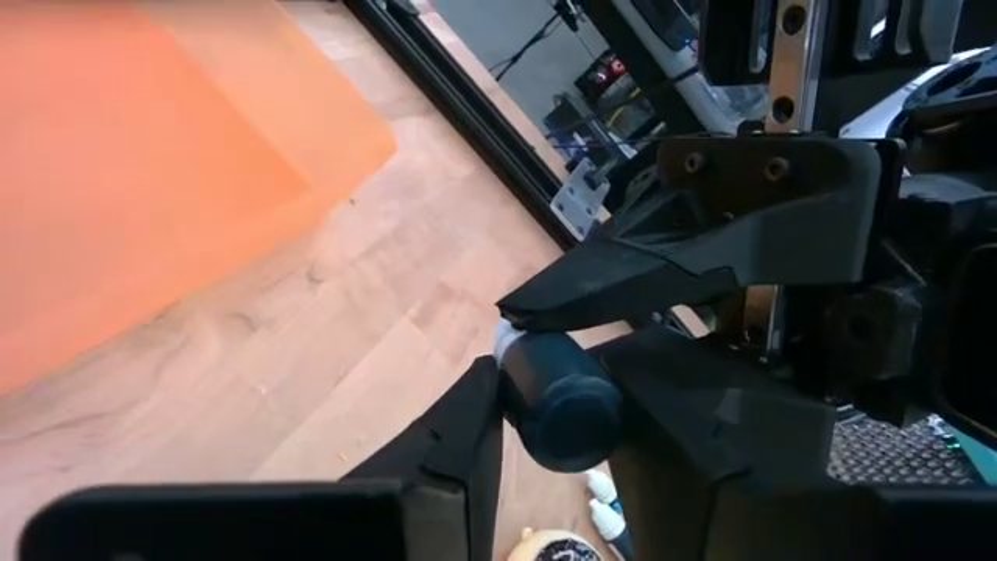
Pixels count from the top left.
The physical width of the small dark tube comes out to 1.9 cm.
